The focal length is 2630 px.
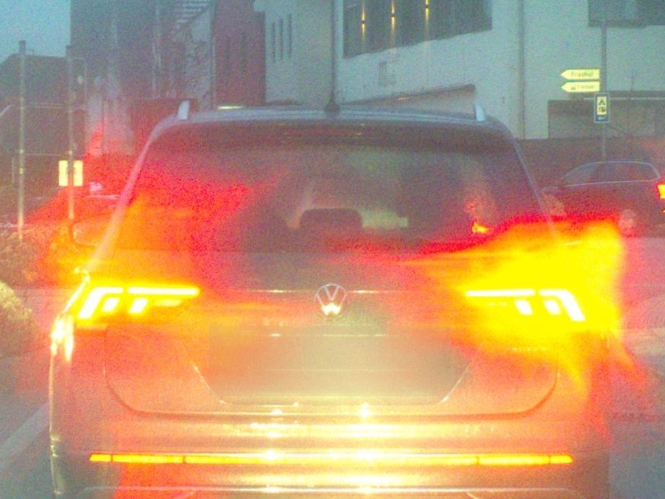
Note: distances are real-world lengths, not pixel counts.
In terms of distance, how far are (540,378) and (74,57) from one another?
56.7 feet

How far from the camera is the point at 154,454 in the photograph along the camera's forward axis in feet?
25.3

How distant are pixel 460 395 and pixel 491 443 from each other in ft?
0.54

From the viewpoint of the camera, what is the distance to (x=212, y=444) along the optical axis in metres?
7.70

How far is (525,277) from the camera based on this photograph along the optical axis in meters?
7.81

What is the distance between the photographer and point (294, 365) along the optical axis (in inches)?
305

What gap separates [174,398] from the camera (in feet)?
25.4

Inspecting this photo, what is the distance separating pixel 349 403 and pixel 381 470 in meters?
0.23

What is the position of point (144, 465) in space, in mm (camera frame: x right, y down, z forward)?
(-555, 631, 7752)

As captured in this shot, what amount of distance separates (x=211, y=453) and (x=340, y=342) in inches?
19.8

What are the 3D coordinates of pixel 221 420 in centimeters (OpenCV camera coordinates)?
(-33, 50, 773)

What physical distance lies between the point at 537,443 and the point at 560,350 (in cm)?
28

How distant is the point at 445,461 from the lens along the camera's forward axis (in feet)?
25.2

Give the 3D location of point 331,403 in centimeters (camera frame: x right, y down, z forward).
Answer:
(0, 45, 777)

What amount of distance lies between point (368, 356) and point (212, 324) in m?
0.47

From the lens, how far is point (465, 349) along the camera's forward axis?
7738 millimetres

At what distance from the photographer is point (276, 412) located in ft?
25.4

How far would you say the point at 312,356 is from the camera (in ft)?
25.5
